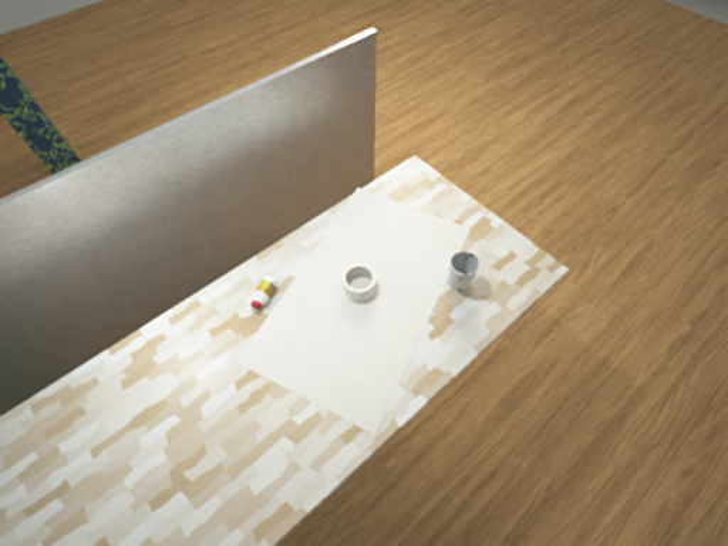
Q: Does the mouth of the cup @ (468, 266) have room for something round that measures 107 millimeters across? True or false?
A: False.
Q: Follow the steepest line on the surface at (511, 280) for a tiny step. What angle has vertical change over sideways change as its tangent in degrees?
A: 0°.
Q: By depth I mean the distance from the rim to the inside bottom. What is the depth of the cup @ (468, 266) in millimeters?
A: 89 millimeters.
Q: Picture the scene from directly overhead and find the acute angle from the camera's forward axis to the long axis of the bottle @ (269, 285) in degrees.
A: 23°.
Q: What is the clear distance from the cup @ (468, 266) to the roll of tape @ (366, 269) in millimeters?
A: 197 millimeters.
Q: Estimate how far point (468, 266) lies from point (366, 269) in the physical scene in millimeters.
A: 285 millimeters.
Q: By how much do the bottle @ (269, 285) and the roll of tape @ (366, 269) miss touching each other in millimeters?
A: 181 millimeters.
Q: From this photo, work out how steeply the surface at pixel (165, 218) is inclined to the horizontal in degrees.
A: 90°.
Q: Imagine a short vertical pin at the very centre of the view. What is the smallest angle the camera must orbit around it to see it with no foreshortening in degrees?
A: 57°.
